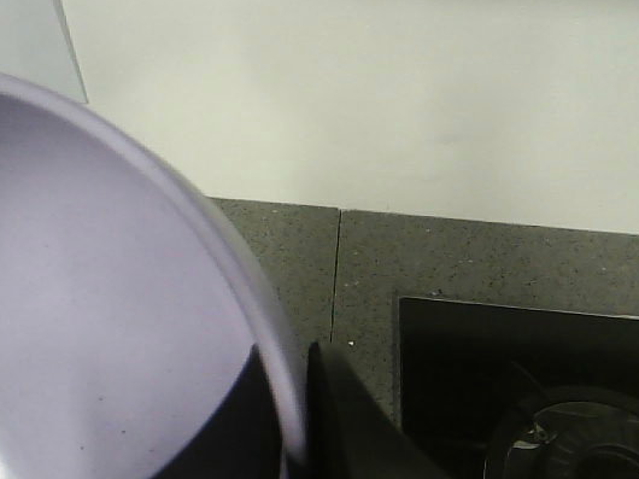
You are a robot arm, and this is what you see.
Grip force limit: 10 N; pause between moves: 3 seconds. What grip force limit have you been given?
10 N
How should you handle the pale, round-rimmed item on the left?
Grip it gently by the rim and keep it steady so it doesn't slip or knock against the counter.
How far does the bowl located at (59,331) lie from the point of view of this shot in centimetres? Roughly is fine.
16cm
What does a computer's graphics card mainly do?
It processes and renders the images that are shown on the screen.
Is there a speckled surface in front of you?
Yes, a speckled grey surface runs across the view.
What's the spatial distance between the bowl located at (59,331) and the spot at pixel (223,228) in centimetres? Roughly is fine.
9cm
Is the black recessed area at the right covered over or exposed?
It is exposed, with nothing laid over the part you can see.
